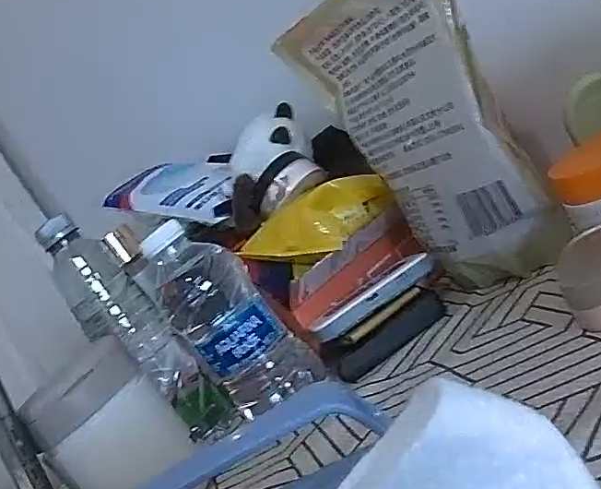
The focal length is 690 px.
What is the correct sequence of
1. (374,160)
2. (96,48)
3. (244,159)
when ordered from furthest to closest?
(96,48) > (244,159) > (374,160)

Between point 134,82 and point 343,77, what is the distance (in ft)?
1.436

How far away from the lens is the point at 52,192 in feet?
3.687

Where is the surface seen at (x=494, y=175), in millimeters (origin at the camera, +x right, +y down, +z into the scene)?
(115, -45, 404)

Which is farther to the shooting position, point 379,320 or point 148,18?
point 148,18

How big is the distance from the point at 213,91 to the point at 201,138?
7.4 centimetres

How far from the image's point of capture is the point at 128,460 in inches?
16.40

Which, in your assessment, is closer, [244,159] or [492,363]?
[492,363]

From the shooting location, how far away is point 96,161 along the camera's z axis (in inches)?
39.06

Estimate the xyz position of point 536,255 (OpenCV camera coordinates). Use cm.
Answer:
(14.9, 0.2, 42.2)

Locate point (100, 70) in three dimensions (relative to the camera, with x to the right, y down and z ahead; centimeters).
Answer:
(-26.3, -24.2, 87.9)

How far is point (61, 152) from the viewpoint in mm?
1046

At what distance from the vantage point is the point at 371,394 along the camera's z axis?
41.9 cm

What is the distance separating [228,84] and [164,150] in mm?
170

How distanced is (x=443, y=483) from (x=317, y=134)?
0.546m

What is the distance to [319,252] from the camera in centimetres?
50.0

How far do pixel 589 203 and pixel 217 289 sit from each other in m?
0.241

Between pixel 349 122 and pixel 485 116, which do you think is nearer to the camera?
pixel 485 116

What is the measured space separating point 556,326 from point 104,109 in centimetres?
73.3

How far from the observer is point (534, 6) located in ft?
1.540

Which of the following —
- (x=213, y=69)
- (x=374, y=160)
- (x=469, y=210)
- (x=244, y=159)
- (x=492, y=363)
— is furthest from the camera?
(x=213, y=69)

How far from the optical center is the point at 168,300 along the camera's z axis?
463 millimetres

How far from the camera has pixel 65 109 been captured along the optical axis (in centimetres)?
97.9
